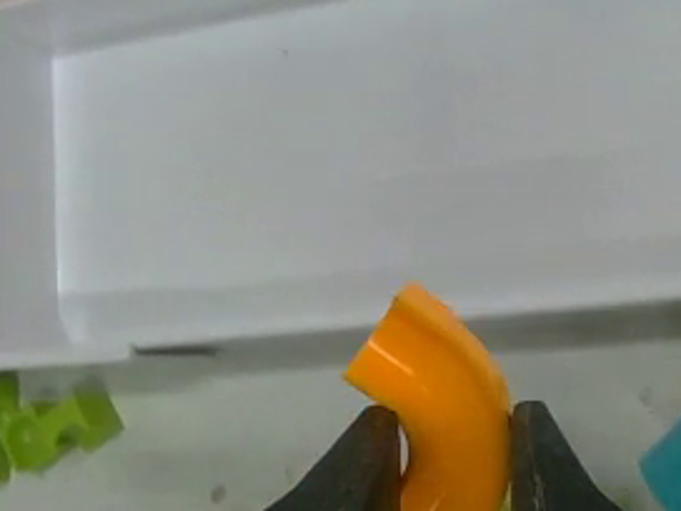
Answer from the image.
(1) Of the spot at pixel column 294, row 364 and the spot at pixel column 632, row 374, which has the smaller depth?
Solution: The spot at pixel column 632, row 374 is closest.
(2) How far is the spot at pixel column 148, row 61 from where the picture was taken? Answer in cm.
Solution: That's 31.7 cm.
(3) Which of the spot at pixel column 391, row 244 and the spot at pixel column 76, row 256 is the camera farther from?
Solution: The spot at pixel column 76, row 256 is farther.
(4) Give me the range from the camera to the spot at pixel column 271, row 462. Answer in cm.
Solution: Roughly 29.0 cm from the viewpoint.
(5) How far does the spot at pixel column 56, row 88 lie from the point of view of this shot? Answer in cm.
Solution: Approximately 33.1 cm.
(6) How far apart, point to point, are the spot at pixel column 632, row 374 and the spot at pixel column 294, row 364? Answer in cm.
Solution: Straight line: 9.7 cm.
